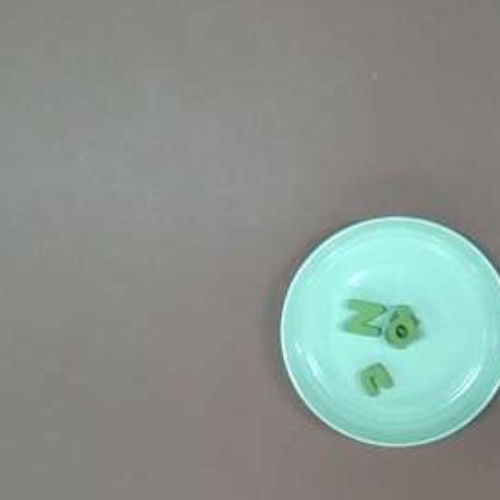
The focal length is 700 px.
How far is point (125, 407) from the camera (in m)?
0.65
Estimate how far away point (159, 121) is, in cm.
61.1
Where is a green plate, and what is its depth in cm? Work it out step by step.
Location: (398, 313)
Endpoints: (397, 217), (397, 446)
Size in the image = 446 − 217 = 229 px
Actual size ≈ 20.0 cm
Distance = focal length × actual size / size in the image = 700 × 20.0 / 229 = 61.1 cm
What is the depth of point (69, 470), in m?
0.66
